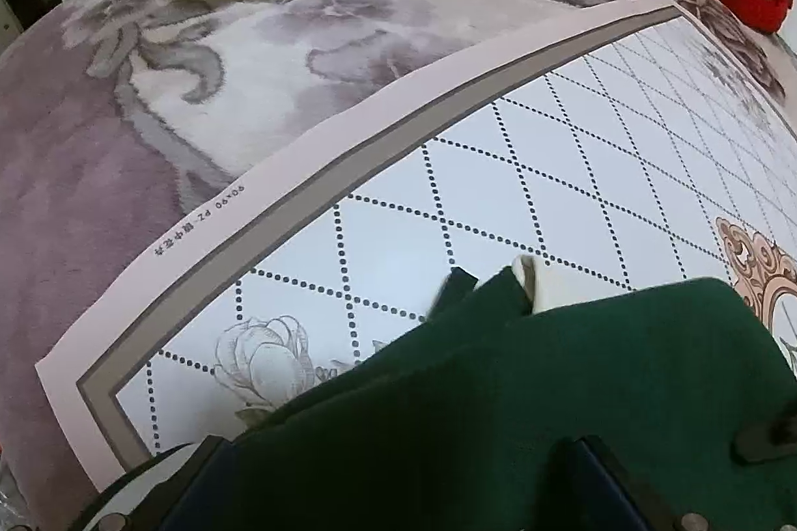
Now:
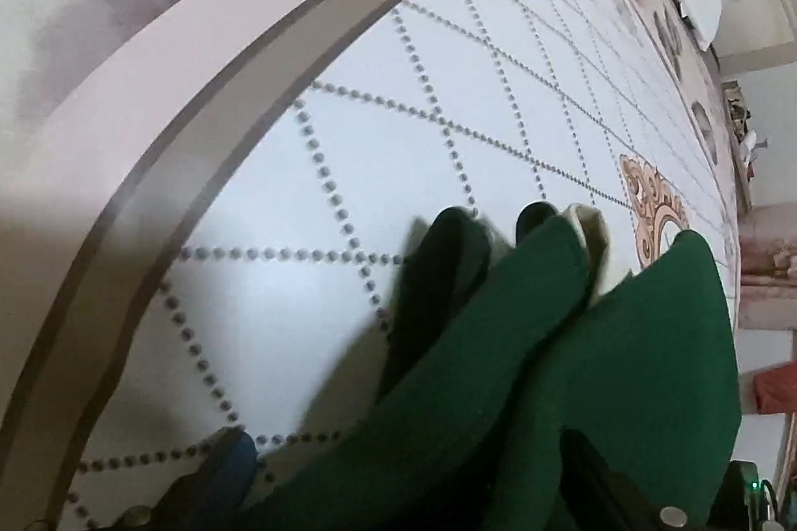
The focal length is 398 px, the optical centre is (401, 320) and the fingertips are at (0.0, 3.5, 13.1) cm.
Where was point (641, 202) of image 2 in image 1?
[744, 263]
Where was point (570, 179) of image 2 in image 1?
[643, 220]
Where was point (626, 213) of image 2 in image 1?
[720, 265]
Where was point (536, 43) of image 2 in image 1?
[620, 124]
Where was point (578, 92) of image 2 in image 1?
[665, 161]
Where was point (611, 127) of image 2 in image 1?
[707, 194]
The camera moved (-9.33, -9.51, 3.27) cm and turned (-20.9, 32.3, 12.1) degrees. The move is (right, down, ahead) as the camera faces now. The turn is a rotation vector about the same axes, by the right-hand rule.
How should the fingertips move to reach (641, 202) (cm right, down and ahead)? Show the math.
Same point in image 1: (744, 263)
Lens distortion: too large to triangulate
Depth ~ 26.8 cm
Right of the camera ~ 19.2 cm
Down from the camera ~ -9.5 cm
From the fingertips = (right, down, depth) - fingertips = (19.2, -9.5, 26.8) - (0.0, 3.5, 13.1) = (19.2, -13.0, 13.7) cm
Would the fingertips close on that exact spot? no
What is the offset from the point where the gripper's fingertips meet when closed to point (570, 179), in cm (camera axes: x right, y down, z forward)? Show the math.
Same point in image 1: (643, 220)
Lens distortion: too large to triangulate
Depth ~ 20.0 cm
Right of the camera ~ 9.5 cm
Down from the camera ~ -7.9 cm
From the fingertips = (right, down, depth) - fingertips = (9.5, -7.9, 20.0) - (0.0, 3.5, 13.1) = (9.5, -11.4, 6.9) cm
Would the fingertips close on that exact spot? no
